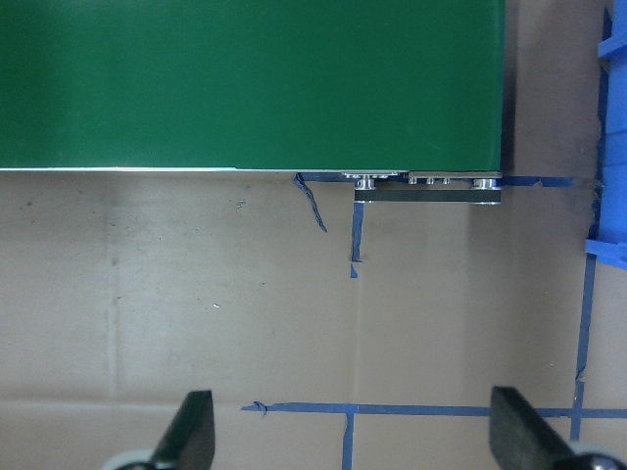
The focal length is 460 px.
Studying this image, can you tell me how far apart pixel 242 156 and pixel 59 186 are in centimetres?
20.9

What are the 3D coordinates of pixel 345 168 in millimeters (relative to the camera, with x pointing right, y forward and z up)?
(25, 382, 56)

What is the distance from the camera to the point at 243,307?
465 mm

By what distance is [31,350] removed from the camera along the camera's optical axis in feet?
1.542

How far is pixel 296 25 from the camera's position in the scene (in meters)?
0.373

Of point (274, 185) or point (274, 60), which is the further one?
point (274, 185)

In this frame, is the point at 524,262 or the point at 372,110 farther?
the point at 524,262

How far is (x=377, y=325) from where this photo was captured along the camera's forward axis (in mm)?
467

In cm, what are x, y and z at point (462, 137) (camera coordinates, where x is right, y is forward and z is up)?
(12.3, 38.0, 8.1)

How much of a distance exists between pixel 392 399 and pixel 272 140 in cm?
29.0

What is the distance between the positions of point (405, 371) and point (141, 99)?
359 millimetres

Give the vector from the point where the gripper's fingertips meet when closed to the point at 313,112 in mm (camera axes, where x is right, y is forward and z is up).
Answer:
(-14, 219, 160)

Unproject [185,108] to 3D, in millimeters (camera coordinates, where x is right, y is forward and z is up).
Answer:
(-108, 379, 106)

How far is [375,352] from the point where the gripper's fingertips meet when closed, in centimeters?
32.0

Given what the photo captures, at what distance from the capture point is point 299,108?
0.379 meters

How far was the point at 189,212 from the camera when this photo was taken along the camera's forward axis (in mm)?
457

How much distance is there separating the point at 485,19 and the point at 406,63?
7.3cm

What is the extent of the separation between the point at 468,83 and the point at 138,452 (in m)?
0.485

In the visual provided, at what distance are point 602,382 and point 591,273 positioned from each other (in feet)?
0.381

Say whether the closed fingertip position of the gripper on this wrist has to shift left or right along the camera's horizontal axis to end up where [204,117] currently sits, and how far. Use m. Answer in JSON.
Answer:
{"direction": "left", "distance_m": 0.104}

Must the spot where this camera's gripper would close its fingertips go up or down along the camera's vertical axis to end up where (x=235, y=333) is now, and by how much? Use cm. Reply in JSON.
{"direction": "down", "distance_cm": 4.3}

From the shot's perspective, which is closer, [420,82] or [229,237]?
[420,82]

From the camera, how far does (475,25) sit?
0.373 metres

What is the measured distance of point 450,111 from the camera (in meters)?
0.379

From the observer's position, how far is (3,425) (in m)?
0.477
